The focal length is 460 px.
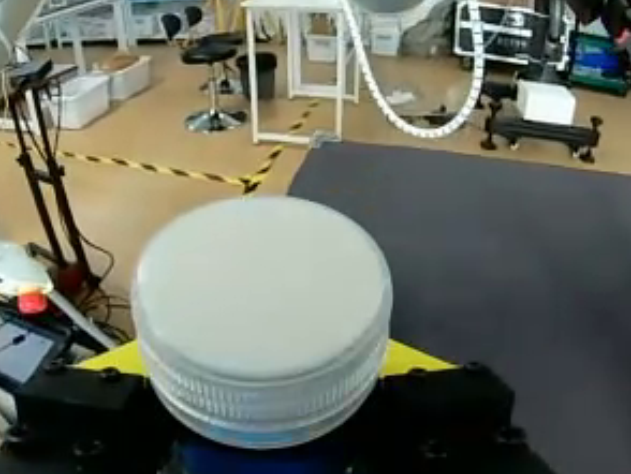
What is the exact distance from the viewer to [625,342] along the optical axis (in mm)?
318

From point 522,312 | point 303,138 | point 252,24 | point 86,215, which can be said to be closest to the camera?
point 522,312

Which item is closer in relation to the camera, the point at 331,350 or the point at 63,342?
the point at 331,350

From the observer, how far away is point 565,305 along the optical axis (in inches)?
14.13

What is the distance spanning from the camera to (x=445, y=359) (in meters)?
0.324

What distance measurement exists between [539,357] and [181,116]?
256.8cm

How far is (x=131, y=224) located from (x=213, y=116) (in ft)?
3.361

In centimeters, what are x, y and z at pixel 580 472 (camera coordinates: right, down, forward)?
(17.6, 16.3, 23.5)

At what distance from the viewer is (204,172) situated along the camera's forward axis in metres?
2.042

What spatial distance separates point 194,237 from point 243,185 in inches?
75.12

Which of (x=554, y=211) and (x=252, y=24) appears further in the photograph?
(x=252, y=24)

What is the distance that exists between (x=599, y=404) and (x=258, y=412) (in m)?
0.320

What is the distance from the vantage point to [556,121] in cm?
215.5

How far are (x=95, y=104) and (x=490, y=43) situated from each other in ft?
9.277

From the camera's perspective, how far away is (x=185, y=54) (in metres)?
2.302

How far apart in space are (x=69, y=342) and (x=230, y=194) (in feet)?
3.881

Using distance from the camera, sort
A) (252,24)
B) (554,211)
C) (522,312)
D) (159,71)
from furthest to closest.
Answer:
(159,71) > (252,24) > (554,211) > (522,312)

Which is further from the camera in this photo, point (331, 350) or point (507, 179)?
point (507, 179)

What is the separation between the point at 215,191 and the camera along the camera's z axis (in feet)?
6.282

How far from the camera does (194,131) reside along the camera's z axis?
2.387 meters

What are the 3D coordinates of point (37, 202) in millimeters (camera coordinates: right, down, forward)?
(-910, -87, 1294)

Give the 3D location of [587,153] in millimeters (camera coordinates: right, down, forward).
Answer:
(1541, -415, 2207)

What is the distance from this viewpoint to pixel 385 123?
256.3cm
